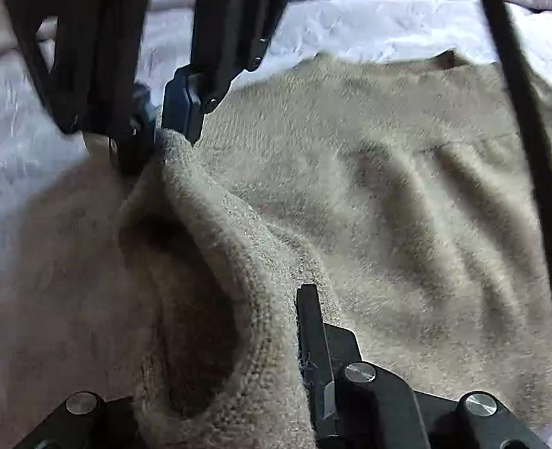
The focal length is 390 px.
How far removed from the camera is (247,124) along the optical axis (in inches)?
9.59

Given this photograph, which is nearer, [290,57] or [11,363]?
[11,363]

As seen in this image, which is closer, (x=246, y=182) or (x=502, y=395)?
(x=502, y=395)

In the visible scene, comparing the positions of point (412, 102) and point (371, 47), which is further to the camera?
point (371, 47)

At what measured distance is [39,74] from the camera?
9.0 cm

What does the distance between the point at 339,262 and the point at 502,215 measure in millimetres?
111

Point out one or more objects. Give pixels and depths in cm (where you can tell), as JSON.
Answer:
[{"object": "grey-beige knitted garment", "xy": [436, 195], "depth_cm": 22.4}, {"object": "black cable", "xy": [543, 170]}]

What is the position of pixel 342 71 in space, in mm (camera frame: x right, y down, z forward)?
(52, -119, 282)

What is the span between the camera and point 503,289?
0.186 metres

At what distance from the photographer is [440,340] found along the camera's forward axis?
17.4 cm

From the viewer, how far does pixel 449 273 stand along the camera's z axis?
191 millimetres

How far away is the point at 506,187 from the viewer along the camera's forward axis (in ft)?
0.736

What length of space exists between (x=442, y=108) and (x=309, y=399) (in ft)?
0.837

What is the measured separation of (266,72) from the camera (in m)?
0.299

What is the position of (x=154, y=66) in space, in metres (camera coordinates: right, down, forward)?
(-0.106, -0.135, 0.304)

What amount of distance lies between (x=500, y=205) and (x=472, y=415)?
189 mm

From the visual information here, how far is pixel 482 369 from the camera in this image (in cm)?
16.3

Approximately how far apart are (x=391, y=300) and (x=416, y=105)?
0.156 metres
